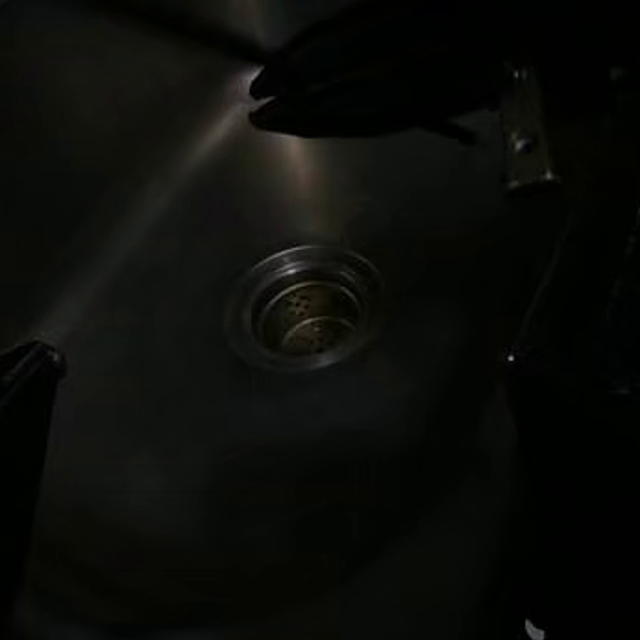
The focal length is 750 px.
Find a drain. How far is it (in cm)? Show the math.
Position in the image: (302, 313)
Opposite edges: (228, 308), (378, 308)
Size in pixels = 378 - 228 = 150 px
Physical size ~ 10.3 cm
Depth = focal length * physical size / size in pixels = 750 * 10.3 / 150 = 51.5 cm
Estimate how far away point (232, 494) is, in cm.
43.8
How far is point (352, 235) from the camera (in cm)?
54.5
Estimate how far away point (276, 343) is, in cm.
50.8
